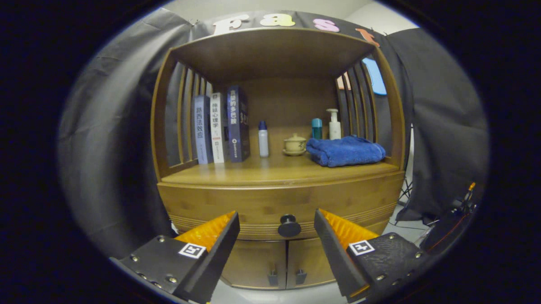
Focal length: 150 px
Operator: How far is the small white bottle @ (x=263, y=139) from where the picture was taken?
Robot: The small white bottle @ (x=263, y=139) sits about 49.7 cm away.
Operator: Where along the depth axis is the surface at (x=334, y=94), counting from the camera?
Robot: Approximately 55.7 cm.
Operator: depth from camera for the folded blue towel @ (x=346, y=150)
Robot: It's about 29.6 cm away.
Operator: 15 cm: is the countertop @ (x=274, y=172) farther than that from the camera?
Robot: Yes.
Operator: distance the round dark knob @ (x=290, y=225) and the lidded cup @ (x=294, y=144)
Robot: approx 32.6 cm
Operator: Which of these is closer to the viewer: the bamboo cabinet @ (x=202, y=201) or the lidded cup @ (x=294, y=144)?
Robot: The bamboo cabinet sits closer.
